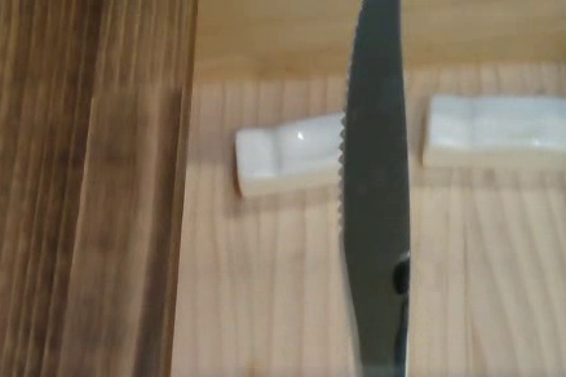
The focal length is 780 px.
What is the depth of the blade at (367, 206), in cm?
15.6
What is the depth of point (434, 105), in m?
0.49
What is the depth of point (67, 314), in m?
0.36
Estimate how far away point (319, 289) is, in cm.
47.1
